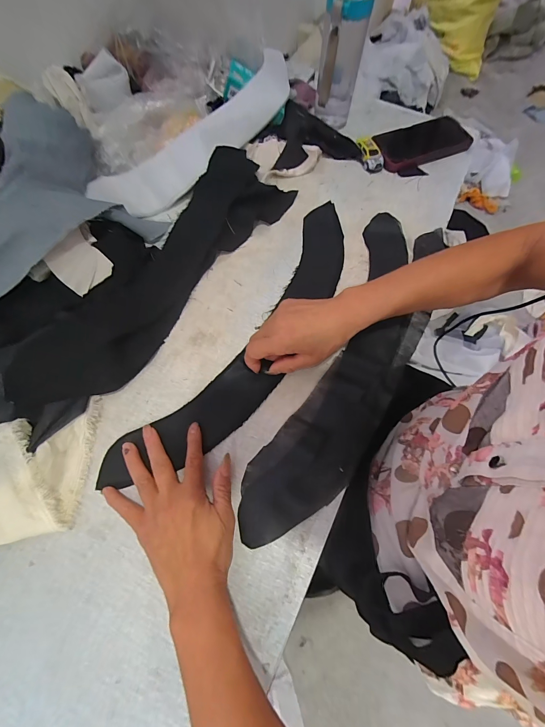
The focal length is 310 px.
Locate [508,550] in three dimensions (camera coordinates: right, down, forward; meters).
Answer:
(0.134, 0.106, 0.176)

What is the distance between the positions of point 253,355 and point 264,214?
251 millimetres

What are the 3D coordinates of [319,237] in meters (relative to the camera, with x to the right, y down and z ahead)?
(0.070, -0.186, 0.462)

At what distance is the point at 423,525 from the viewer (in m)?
0.282

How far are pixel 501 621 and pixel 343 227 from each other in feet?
1.497

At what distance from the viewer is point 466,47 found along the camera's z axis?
132.8cm

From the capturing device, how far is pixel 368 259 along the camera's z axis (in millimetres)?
447

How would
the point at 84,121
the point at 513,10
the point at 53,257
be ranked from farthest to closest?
the point at 513,10
the point at 84,121
the point at 53,257

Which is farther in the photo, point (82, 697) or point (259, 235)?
point (259, 235)

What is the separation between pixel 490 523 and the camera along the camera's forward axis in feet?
0.646

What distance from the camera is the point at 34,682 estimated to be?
0.269 m

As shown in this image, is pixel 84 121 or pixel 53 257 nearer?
pixel 53 257

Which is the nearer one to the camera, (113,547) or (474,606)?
(474,606)

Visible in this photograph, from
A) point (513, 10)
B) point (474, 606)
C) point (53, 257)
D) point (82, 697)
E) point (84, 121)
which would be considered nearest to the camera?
point (474, 606)

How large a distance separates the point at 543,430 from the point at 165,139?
56.7 cm

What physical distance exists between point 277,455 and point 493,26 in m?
2.065

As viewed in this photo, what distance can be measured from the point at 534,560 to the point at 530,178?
4.747 ft

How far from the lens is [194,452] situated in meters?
0.325

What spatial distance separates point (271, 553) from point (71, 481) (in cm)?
21.9

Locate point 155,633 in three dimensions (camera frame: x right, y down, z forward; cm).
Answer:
(-10.7, 24.6, 28.4)

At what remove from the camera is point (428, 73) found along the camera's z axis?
3.820 ft

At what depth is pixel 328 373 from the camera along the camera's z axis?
1.215ft

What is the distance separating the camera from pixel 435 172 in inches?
20.35
